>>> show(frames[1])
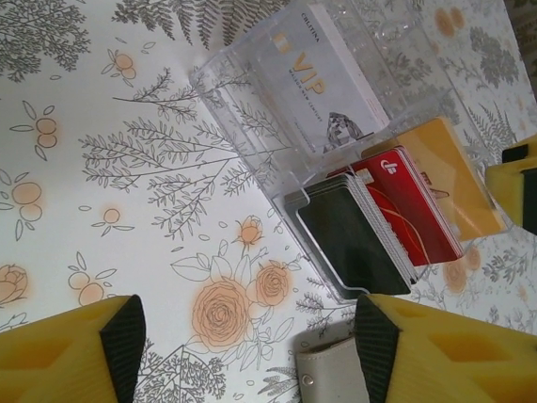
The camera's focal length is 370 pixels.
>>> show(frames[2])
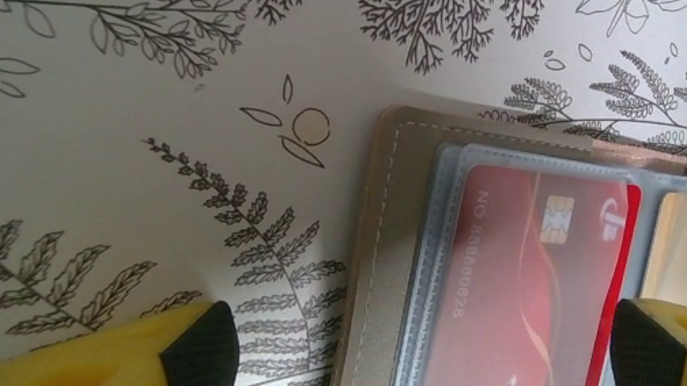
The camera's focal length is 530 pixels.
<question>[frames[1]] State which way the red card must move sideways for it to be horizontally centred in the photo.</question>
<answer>left</answer>
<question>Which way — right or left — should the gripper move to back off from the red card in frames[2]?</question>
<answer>left</answer>
